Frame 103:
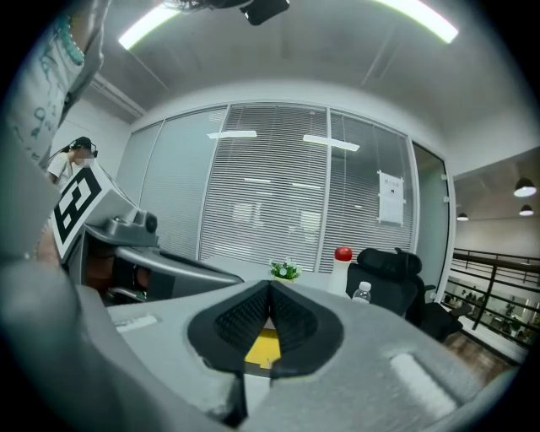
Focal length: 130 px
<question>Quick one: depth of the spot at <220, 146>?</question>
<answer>1195 millimetres</answer>
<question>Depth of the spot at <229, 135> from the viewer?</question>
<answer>1194 millimetres</answer>
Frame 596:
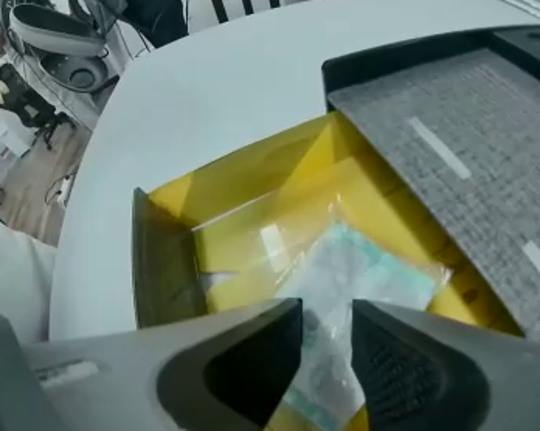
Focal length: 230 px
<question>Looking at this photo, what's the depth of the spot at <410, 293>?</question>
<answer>107 millimetres</answer>
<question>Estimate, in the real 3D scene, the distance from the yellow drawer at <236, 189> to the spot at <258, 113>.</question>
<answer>108 millimetres</answer>
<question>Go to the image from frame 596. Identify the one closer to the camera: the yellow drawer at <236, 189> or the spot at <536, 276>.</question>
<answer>The spot at <536, 276></answer>
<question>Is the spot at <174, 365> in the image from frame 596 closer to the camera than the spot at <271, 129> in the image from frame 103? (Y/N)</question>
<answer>Y</answer>
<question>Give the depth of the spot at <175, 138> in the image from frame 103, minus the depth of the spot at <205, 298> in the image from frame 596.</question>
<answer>1132 millimetres</answer>
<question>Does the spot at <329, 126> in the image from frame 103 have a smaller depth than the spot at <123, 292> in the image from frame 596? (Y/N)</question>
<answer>N</answer>
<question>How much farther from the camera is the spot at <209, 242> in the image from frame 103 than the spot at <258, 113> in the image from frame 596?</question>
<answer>921 millimetres</answer>
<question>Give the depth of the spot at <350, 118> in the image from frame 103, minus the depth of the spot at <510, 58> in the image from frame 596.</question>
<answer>985 millimetres</answer>
